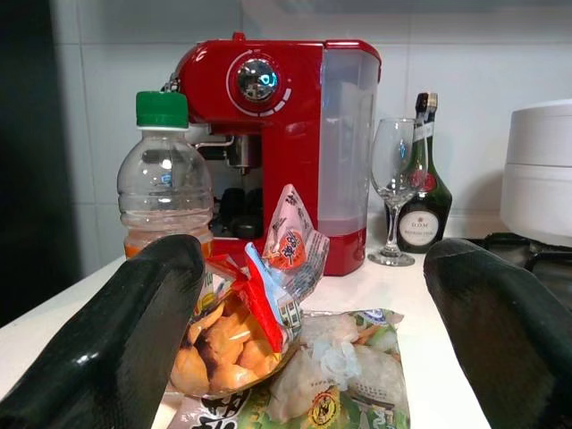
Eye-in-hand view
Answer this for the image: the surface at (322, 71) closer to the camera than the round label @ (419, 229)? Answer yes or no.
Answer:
yes
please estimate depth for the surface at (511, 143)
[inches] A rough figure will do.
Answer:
20
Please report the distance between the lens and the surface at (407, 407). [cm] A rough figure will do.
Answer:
19
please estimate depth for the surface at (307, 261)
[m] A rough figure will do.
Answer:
0.24
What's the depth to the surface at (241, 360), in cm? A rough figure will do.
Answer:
18
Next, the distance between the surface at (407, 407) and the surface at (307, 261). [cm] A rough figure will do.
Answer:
10
